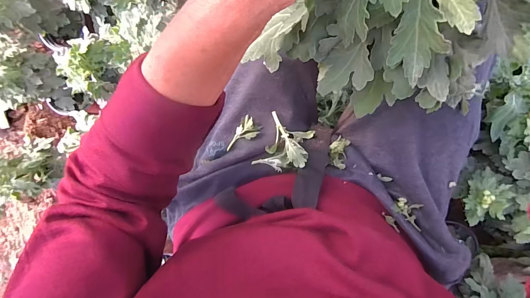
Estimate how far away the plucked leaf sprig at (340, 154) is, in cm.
40.8
